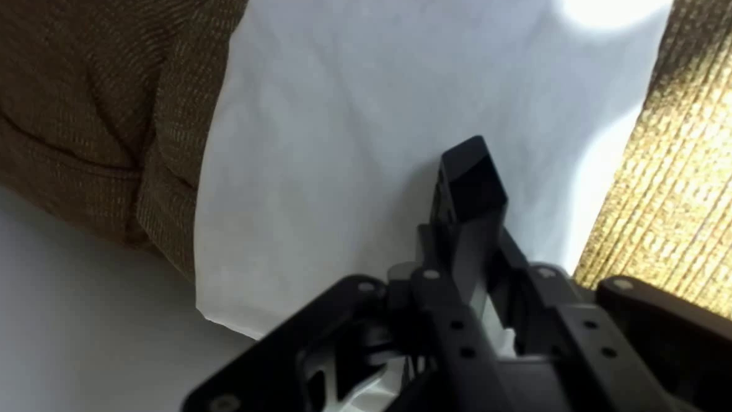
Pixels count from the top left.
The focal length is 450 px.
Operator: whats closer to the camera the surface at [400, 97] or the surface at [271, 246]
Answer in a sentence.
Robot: From the camera's viewpoint, the closer of the surface at [400, 97] and the surface at [271, 246] is the surface at [400, 97].
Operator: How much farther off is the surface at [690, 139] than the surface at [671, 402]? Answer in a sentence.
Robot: How much farther the surface at [690, 139] is than the surface at [671, 402] from the camera: 9.1 cm.
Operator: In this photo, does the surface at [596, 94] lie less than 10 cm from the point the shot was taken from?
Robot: No.
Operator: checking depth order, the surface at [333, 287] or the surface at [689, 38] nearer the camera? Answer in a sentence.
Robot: Comparing the surface at [333, 287] with the surface at [689, 38], the nearer to the camera is the surface at [333, 287].
